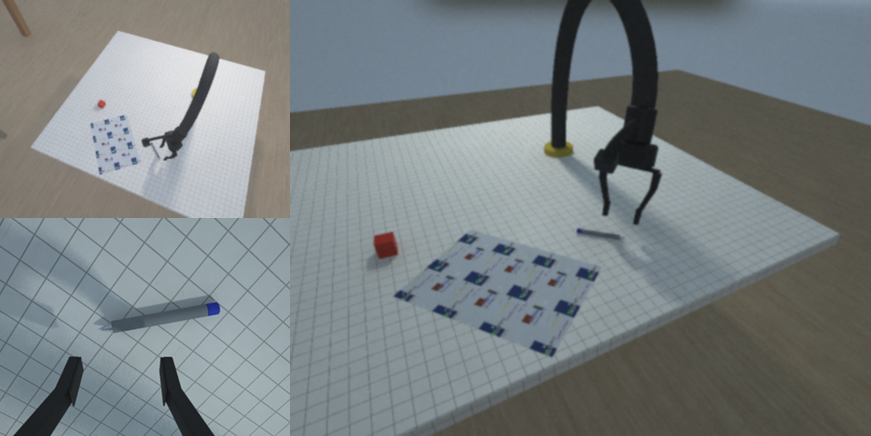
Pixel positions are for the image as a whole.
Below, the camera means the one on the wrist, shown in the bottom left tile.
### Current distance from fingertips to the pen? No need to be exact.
Roughly 2 inches.

